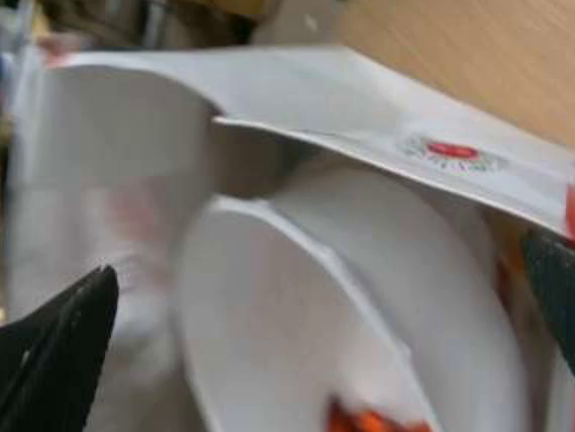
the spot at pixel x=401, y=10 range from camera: 17.9 in
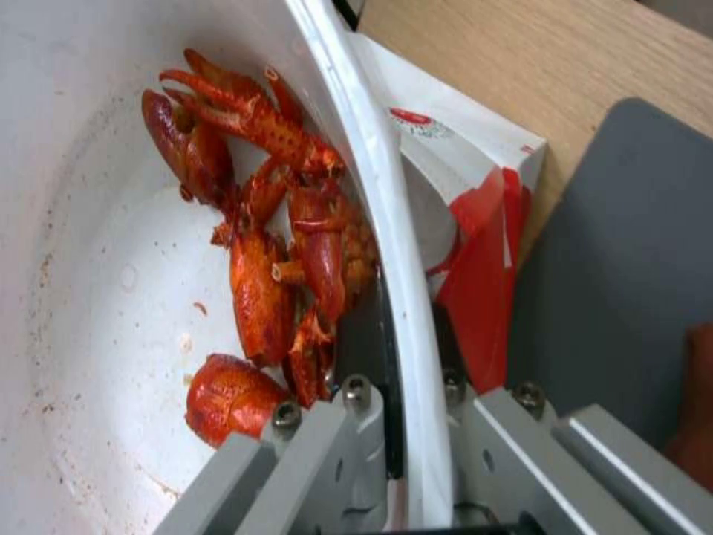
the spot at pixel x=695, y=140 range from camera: 9.4 in
